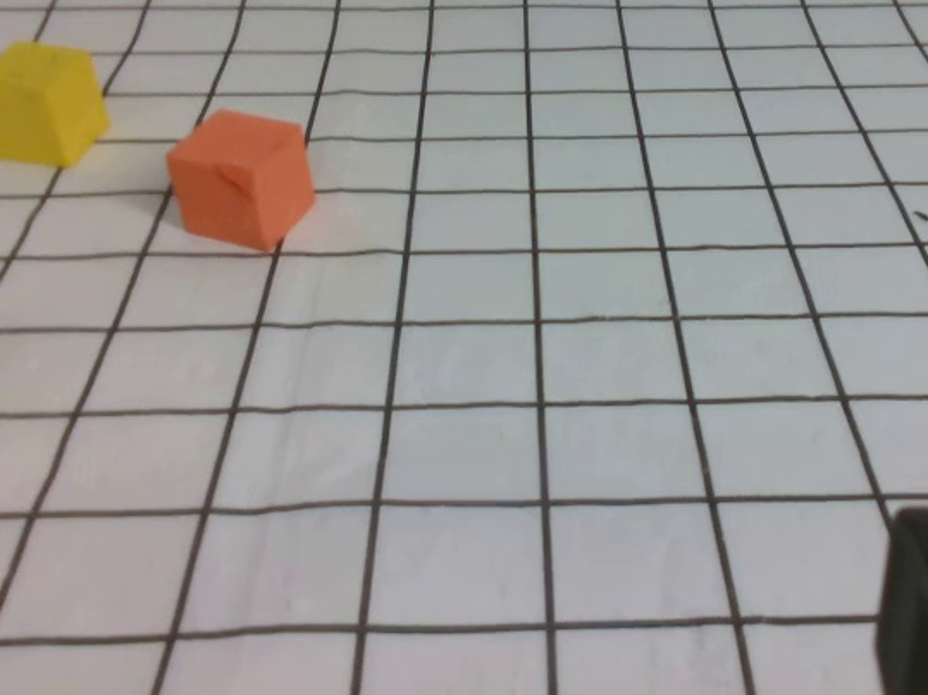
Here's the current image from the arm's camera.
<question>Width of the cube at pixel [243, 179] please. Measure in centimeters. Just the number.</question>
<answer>4.6</answer>
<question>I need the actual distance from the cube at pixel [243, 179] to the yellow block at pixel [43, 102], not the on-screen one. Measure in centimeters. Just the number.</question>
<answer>8.5</answer>
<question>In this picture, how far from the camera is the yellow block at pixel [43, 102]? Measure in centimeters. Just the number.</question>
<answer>34.7</answer>
